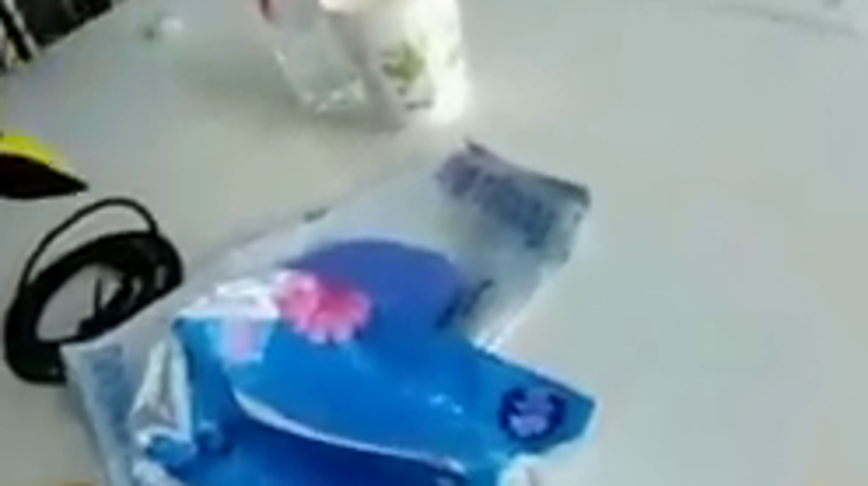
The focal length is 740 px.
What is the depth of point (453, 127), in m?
0.40
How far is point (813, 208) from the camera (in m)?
0.28
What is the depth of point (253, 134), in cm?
45.1
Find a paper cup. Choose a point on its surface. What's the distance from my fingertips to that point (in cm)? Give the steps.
Where the fingertips would meet: pixel (494, 480), depth ~ 12.8 cm
Paper cup: pixel (397, 15), depth ~ 35.8 cm
Ahead = object depth - fingertip depth = 35.8 - 12.8 = 23.0 cm
Right of the fingertips ~ -2.9 cm
Down from the fingertips ~ -13.6 cm
Total distance = sqrt(ahead**2 + right**2 + down**2) = sqrt(23.0**2 + (-2.9)**2 + (-13.6)**2) = 26.9 cm
